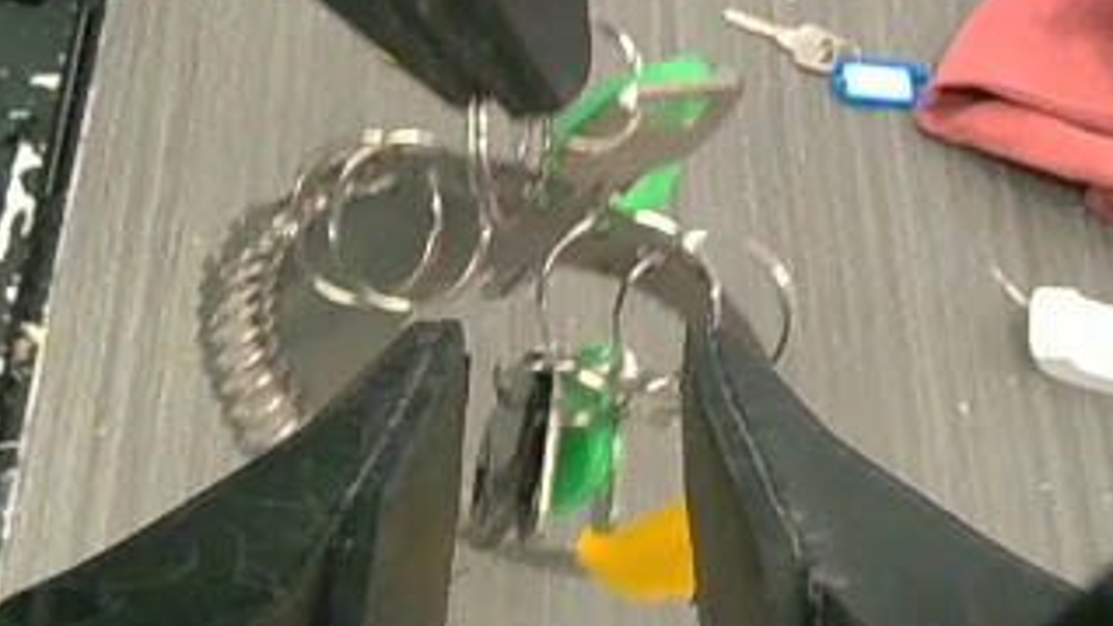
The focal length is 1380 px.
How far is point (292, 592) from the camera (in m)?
0.08
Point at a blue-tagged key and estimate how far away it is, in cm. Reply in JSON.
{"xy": [883, 85], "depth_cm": 59.3}
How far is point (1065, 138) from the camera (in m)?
0.57
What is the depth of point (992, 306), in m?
0.56
